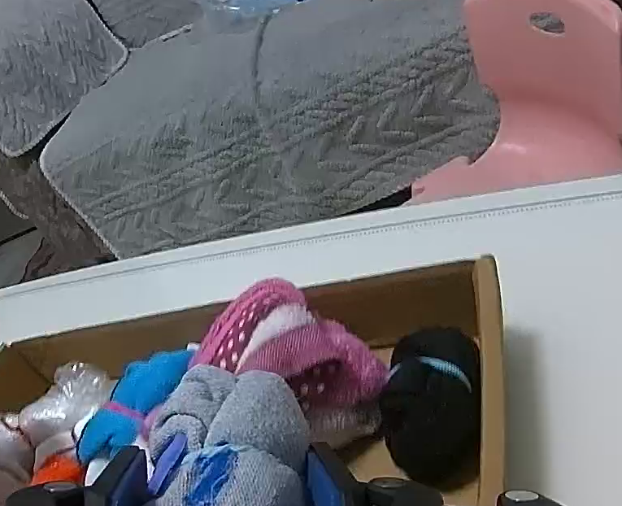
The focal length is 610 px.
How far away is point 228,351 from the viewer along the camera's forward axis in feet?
0.779

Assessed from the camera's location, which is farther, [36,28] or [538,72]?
[36,28]

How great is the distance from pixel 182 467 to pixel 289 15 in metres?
1.189

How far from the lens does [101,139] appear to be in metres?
1.211

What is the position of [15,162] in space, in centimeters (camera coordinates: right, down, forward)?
(-69.4, -23.2, 131.1)

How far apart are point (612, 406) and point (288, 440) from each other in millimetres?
163

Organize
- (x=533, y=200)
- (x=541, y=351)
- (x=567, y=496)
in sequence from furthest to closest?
(x=533, y=200), (x=541, y=351), (x=567, y=496)

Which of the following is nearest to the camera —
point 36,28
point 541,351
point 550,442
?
point 550,442

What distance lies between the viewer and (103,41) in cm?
154.1

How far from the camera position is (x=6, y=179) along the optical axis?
1.374 meters

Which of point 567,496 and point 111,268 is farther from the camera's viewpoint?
point 111,268

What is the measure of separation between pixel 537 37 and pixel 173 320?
1.898ft

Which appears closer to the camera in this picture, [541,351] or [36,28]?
[541,351]

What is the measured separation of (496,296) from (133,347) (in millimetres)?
207

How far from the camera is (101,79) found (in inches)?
59.65

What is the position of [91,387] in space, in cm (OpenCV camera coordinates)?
(-12.5, 7.6, 32.3)

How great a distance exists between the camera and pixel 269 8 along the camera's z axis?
1255 millimetres

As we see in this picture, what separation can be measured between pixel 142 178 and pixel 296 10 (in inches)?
18.83

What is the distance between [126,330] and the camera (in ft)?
1.081

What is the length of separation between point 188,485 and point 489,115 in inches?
36.93

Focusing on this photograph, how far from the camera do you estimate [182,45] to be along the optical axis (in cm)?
138.9

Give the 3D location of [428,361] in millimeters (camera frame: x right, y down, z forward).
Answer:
(47, 42, 234)

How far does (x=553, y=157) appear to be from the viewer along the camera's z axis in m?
0.729
